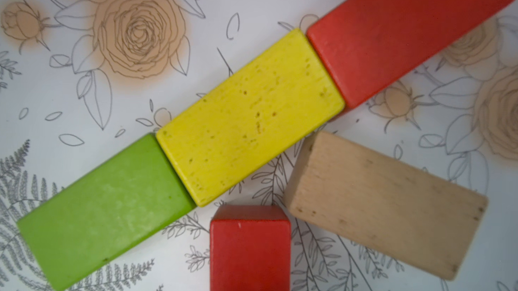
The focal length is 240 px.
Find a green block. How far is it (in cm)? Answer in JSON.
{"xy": [104, 212], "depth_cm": 8.6}
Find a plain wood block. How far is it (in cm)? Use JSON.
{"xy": [384, 204], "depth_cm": 8.1}
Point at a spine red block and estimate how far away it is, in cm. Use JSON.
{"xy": [409, 29], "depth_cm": 7.7}
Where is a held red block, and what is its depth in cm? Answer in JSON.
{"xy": [250, 255], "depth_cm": 8.2}
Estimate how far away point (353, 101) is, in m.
0.079
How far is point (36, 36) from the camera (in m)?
0.114
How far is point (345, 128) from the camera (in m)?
0.108
